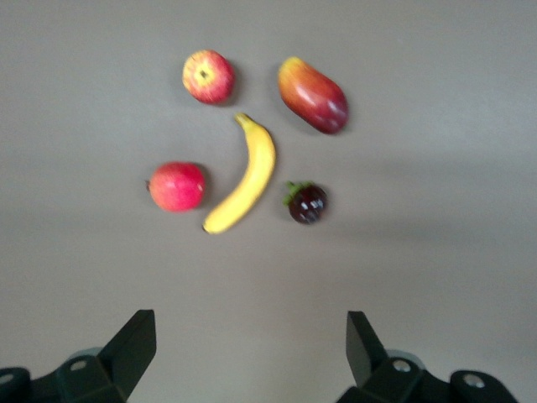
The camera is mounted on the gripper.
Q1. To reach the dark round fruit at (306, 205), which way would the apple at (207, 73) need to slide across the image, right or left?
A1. right

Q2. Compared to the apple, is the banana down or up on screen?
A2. down

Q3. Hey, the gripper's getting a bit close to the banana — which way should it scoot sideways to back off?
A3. right

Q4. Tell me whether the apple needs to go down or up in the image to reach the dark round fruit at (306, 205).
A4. down

